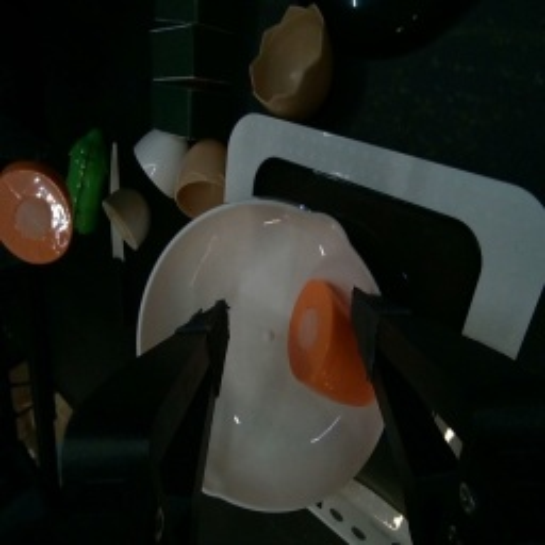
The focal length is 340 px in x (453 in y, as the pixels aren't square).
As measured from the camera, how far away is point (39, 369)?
489 millimetres

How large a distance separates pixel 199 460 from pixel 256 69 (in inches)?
5.86

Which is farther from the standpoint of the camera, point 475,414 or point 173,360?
point 173,360

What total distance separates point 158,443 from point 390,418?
0.076 metres

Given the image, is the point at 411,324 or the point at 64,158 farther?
the point at 64,158

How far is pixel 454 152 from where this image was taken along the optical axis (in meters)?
0.151

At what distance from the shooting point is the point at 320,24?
161 mm

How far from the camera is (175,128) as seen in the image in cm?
21.2

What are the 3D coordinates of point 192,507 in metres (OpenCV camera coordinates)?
(-0.024, 0.052, 0.099)

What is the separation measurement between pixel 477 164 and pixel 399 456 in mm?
102

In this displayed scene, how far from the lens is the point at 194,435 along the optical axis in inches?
4.33

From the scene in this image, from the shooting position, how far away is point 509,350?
0.437 feet

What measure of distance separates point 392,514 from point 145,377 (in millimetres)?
159

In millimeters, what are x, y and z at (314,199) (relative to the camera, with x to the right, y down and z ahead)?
(23, -31, 185)

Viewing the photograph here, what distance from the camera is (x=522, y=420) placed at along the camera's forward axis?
70mm

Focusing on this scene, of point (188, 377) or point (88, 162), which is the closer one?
point (188, 377)

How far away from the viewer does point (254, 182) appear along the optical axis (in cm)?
19.5

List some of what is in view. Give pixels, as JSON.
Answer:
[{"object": "white bowl", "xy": [235, 320]}]
